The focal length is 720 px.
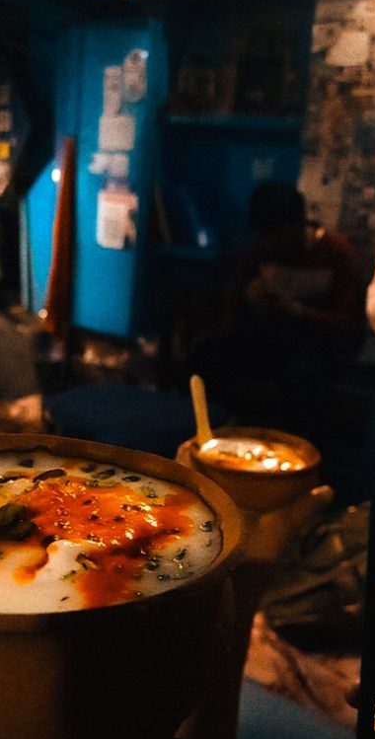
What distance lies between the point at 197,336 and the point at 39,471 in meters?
3.66

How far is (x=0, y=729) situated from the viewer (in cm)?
48

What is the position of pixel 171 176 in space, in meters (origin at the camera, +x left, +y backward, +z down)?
(0.10, -4.51, -1.19)

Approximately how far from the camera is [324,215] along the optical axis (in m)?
3.89

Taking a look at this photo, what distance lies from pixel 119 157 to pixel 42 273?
1.75 meters

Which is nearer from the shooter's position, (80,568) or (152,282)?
(80,568)

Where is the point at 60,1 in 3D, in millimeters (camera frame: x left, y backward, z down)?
(527, -3061, -1523)

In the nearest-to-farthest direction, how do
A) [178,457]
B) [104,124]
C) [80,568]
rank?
[80,568], [178,457], [104,124]

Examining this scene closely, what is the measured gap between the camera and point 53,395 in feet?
5.41

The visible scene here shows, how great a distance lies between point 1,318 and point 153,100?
2588 mm

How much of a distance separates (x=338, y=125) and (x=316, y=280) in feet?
2.63

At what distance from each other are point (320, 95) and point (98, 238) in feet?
4.64

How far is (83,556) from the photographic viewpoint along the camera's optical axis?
0.61m

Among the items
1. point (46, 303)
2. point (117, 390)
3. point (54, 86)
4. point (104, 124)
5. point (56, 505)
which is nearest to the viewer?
point (56, 505)

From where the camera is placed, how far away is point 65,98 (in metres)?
3.65

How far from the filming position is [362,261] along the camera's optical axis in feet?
12.0

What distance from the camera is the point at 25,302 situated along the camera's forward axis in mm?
2573

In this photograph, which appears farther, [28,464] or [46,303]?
[46,303]

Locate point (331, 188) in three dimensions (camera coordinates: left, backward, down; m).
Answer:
(-0.75, -3.87, -0.95)

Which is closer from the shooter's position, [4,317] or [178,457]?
[178,457]

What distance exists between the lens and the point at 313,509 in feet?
3.30

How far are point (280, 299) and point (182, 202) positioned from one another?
3.23ft

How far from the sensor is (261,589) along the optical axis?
37.4 inches
